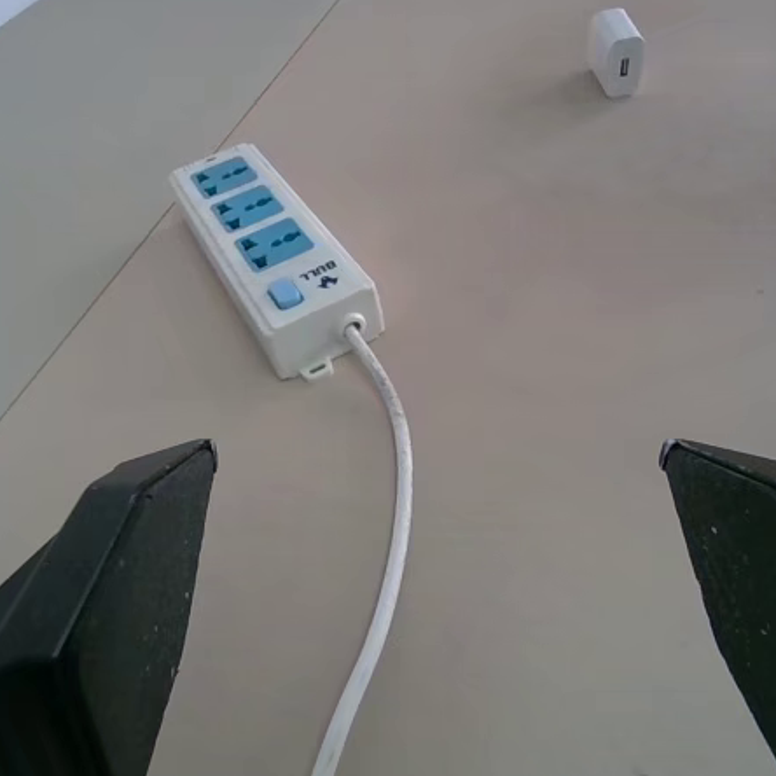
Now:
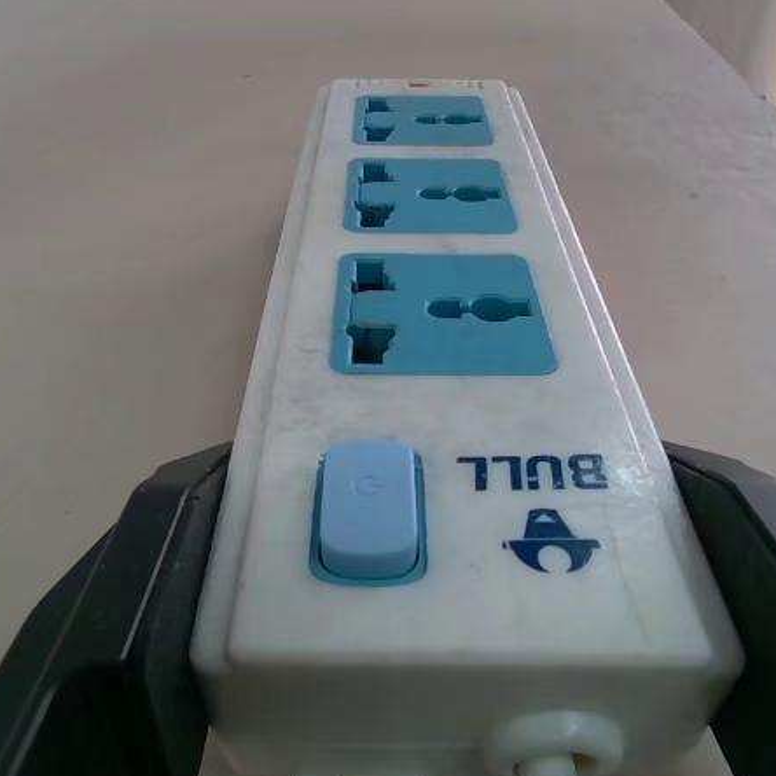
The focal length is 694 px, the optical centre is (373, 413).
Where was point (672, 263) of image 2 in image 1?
[693, 262]
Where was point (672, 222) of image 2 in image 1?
[707, 236]
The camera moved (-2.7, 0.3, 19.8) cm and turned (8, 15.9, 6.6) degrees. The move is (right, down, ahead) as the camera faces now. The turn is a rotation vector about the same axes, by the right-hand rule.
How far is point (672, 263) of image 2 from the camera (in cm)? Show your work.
Match in image 1: (693, 262)
Lens distortion: small
Corrected for the turn = (693, 262) rotated by (-8, -15.9, -6.6) degrees = (465, 348)
Parallax in x = 465 - 672 = -207 px
Pixels from centre = 465 - 373 = 92 px
Depth = (focal length * move right - pixels from centre * move ahead) / parallax = (694 * (-2.7) - 92 * 19.8) / (-207) = (-1873.8 - 1821.6) / (-207) = -3695.4 / (-207) = 17.9 cm
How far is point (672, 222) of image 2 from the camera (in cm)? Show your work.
Match in image 1: (707, 236)
Lens distortion: small
Corrected for the turn = (707, 236) rotated by (-8, -15.9, -6.6) degrees = (473, 324)
Parallax in x = 473 - 672 = -199 px
Pixels from centre = 473 - 373 = 100 px
Depth = (focal length * move right - pixels from centre * move ahead) / parallax = (694 * (-2.7) - 100 * 19.8) / (-199) = (-1873.8 - 1980) / (-199) = -3853.8 / (-199) = 19.4 cm
